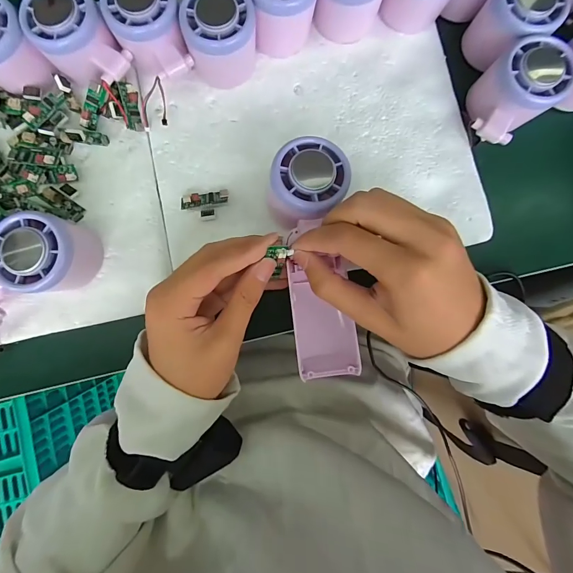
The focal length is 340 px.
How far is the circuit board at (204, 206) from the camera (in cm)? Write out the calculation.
Edges: (180, 207), (228, 202)
Actual span ~ 4.0 cm
Span in the image = sqrt((228 - 180)**2 + (207 - 202)**2) = 48 px
Distance from the camera = focal length * actual span / span in the image = 340 * 4.0 / 48 = 28.3 cm
